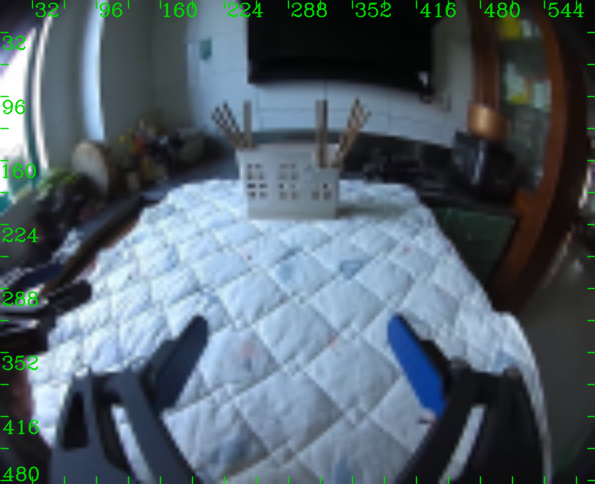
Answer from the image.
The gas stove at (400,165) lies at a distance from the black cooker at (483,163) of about 0.361 meters.
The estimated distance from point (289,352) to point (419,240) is 0.315 meters.
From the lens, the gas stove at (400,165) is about 0.809 meters away.
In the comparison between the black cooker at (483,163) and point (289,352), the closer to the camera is point (289,352).
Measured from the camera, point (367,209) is 0.486 meters away.
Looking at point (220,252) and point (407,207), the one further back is point (407,207).
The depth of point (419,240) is 0.387 meters.
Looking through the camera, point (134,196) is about 0.731 meters away.
